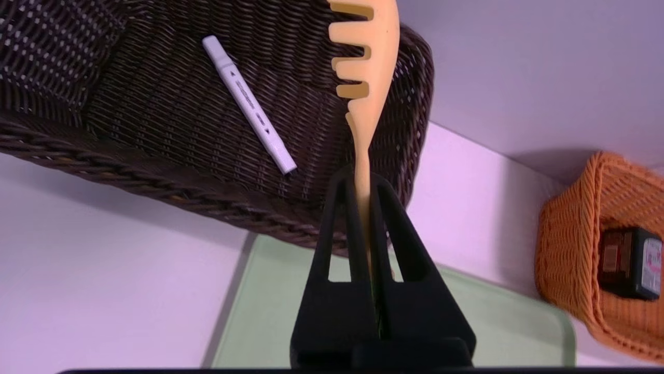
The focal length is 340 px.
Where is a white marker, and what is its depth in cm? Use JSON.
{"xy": [249, 104], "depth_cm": 30.7}
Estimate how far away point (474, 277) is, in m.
0.376
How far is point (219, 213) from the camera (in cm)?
21.3
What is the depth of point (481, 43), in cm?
28.0
